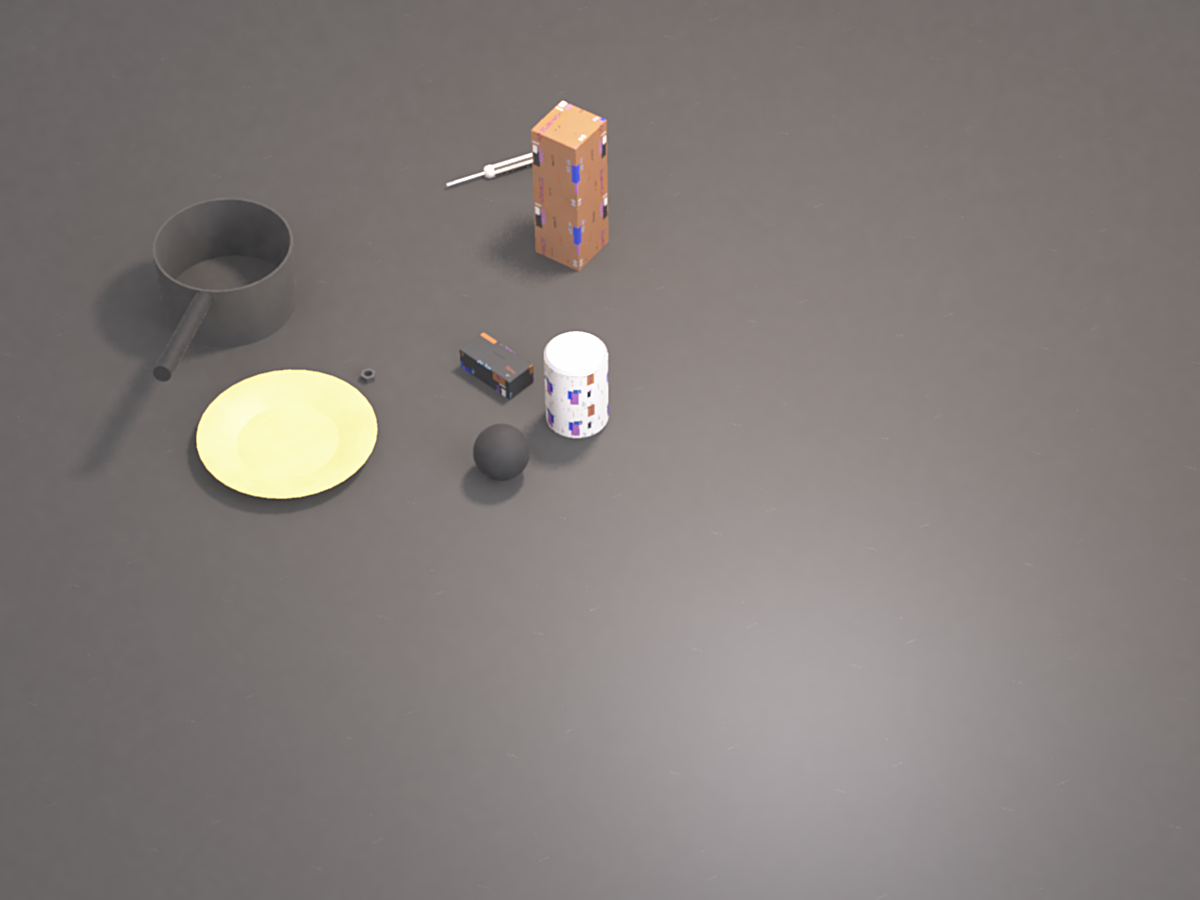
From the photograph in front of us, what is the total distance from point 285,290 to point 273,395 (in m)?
0.14

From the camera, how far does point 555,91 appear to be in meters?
4.49

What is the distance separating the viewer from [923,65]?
4514 millimetres

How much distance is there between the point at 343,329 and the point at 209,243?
0.706 ft

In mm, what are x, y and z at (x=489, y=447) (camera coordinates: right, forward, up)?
(-128, 3948, 3)

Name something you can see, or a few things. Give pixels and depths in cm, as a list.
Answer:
- ball (501, 452): 394.5 cm
- screwdriver (501, 167): 436.0 cm

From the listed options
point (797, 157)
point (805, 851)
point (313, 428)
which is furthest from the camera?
point (797, 157)

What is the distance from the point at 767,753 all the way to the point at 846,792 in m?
0.10

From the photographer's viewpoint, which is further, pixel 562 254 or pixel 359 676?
pixel 562 254

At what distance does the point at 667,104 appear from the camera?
4.47 metres

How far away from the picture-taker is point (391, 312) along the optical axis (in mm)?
4196

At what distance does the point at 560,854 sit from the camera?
11.836 ft

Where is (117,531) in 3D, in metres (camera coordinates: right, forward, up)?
(-0.557, 3.945, -0.094)

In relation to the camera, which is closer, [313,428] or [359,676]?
[359,676]

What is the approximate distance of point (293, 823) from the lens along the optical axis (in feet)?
11.95

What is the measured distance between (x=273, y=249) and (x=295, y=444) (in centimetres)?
31.8

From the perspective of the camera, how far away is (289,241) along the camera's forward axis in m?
4.17

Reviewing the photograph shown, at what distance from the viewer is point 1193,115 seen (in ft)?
14.55
